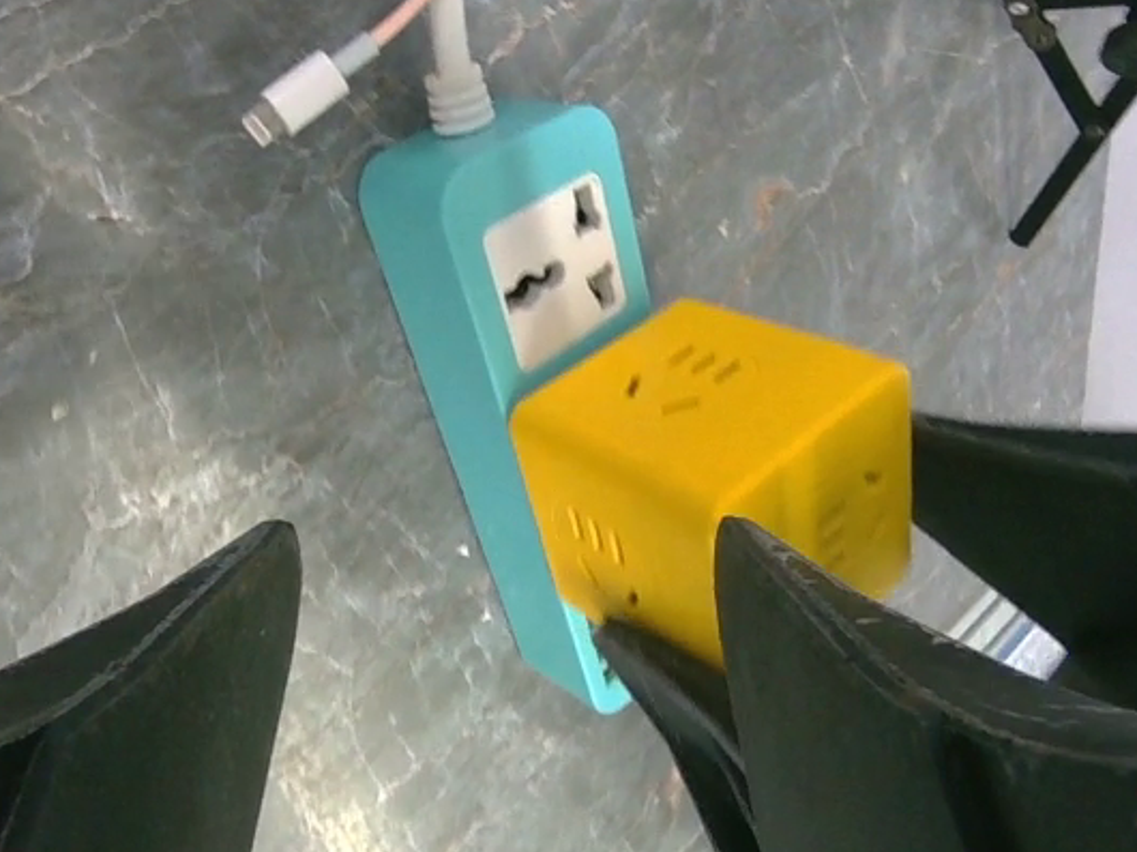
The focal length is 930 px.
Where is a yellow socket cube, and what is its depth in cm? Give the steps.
Position in the image: (724, 417)
Endpoints: (545, 547), (907, 395)
Size in pixels = √((907 − 545)² + (547 − 395)²) = 393 px
Physical size ≈ 8.2 cm
Distance from the camera = focal length × physical size ÷ size in pixels = 930 × 8.2 ÷ 393 = 19.4 cm
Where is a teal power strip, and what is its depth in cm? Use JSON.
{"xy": [445, 187], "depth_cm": 17.8}
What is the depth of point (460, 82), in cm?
19.1
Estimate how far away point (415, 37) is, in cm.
19.7
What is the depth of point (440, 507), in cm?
23.8
